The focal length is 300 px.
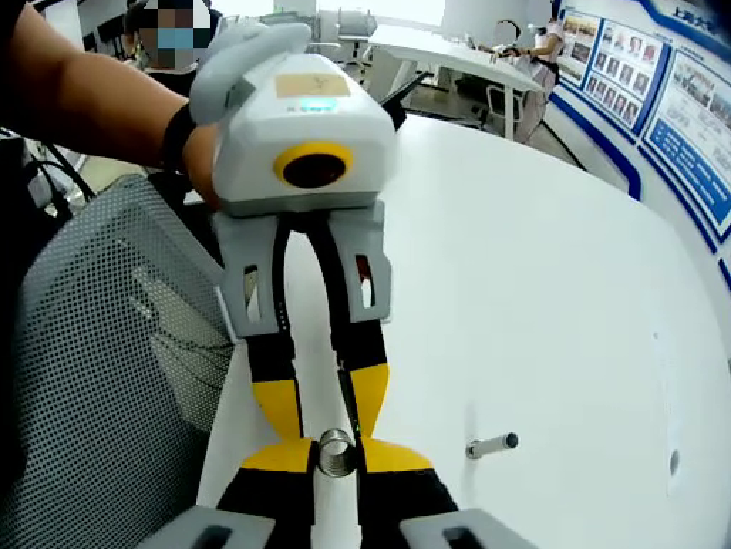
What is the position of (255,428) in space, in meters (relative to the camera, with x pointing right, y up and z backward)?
(-0.084, -0.118, -0.198)

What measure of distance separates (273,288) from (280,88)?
8.8cm

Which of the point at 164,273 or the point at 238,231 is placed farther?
the point at 164,273

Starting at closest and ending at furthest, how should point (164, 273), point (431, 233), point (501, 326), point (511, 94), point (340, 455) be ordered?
point (340, 455) → point (164, 273) → point (501, 326) → point (431, 233) → point (511, 94)

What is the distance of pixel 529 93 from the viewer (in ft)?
5.580

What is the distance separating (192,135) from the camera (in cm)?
15.2

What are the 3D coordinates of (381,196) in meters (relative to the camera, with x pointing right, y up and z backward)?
(0.022, 0.102, -0.386)

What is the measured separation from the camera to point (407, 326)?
0.892ft

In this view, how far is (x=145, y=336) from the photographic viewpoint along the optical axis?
17.6 cm

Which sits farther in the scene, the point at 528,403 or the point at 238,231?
the point at 528,403

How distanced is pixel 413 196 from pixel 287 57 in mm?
314

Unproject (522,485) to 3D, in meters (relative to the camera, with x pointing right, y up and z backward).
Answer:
(0.142, -0.176, -0.186)

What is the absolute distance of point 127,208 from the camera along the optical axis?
0.157 m

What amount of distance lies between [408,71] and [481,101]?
0.651 meters

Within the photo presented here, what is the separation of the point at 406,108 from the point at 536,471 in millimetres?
2837

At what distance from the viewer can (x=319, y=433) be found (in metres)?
0.203

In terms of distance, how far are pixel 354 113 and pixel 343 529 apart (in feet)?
0.809

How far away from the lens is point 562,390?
0.245 meters

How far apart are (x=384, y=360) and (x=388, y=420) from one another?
0.102m

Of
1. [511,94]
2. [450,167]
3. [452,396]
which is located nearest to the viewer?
[452,396]

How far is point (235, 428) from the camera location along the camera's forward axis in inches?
7.70

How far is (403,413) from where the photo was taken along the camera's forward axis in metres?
0.222

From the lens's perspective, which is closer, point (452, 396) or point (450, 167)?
point (452, 396)
